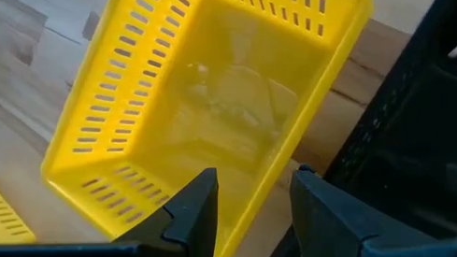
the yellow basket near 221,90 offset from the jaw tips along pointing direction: 90mm.
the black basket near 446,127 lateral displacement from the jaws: Right: 97mm.
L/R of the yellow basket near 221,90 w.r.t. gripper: Left.
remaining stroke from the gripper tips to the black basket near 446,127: 44mm.
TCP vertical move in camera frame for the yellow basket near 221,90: Up.
